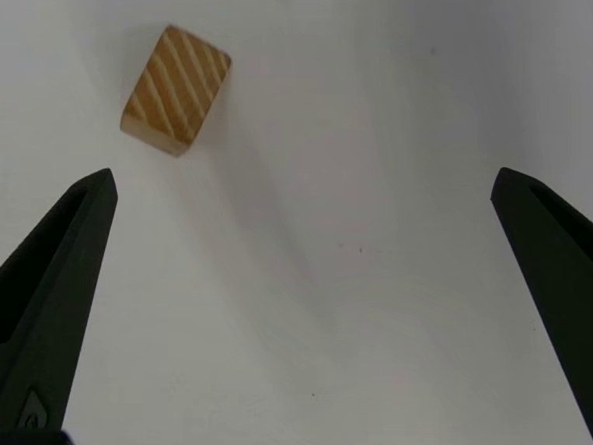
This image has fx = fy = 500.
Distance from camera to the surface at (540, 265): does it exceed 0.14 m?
nope

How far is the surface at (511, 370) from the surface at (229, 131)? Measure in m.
about 0.211 m

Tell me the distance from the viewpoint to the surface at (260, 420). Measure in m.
about 0.338 m

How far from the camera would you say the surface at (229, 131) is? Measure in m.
about 0.195 m

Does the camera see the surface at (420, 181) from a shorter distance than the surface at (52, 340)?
nope

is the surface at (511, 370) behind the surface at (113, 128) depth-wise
yep

